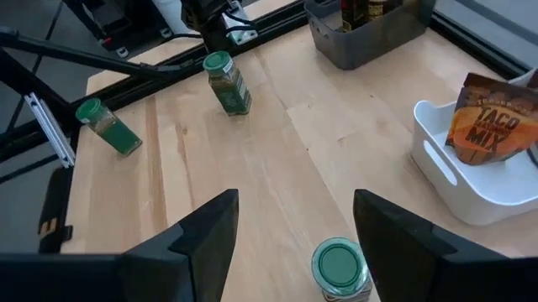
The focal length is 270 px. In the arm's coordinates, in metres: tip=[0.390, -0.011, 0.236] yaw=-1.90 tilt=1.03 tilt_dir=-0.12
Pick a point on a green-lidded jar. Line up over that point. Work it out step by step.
Green-lidded jar: at (338, 264)
Going straight down, the gripper lands at: (337, 272)
Offset right in the picture ~ 0.001 m
Offset up in the picture ~ 0.006 m
Picture right, in the arm's axes = (cos(yaw), sin(yaw)) = (cos(-1.90), sin(-1.90)) = (-0.323, -0.946)
Picture up, in the arm's axes = (-sin(yaw), cos(yaw)) = (0.946, -0.323)
Move = offset right * picture right + offset up * picture up = 0.001 * (-0.323, -0.946) + 0.006 * (0.946, -0.323) = (0.005, -0.003) m
New position = tip + move = (0.390, -0.011) + (0.005, -0.003) = (0.395, -0.014) m
Distance to move = sqrt(0.005**2 + (-0.003)**2) = 0.006 m
Already lined up (within 0.02 m)? 0.006 < 0.02, so yes
